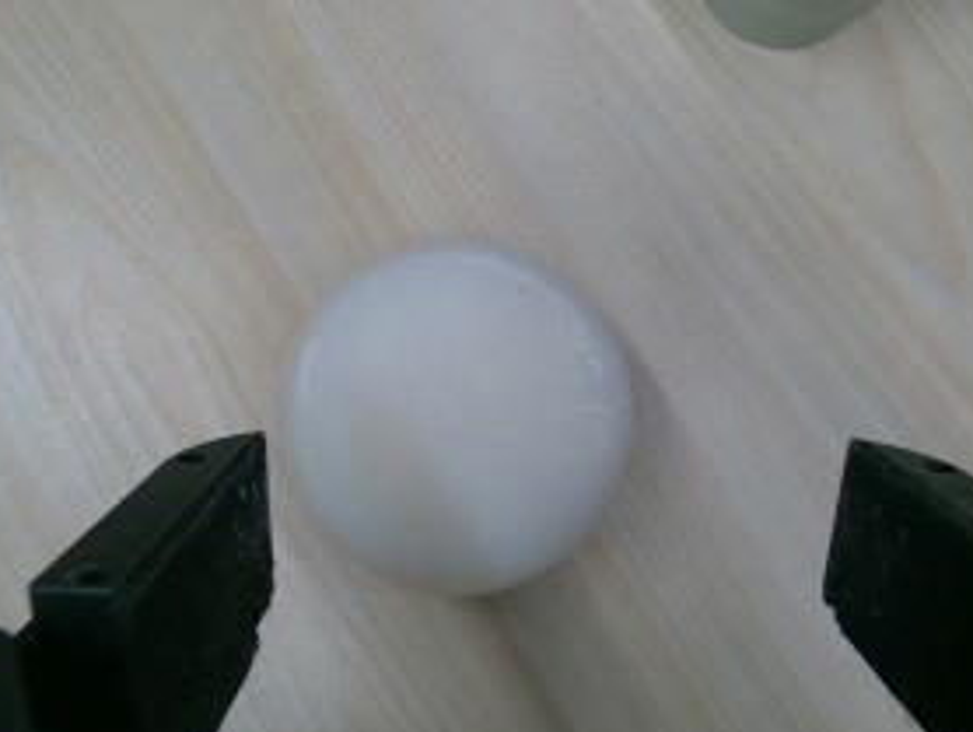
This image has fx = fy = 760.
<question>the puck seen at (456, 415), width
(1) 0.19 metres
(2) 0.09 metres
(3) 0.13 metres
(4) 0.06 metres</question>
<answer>(4) 0.06 metres</answer>
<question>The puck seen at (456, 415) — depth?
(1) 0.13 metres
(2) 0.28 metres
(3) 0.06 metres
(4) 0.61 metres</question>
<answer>(1) 0.13 metres</answer>
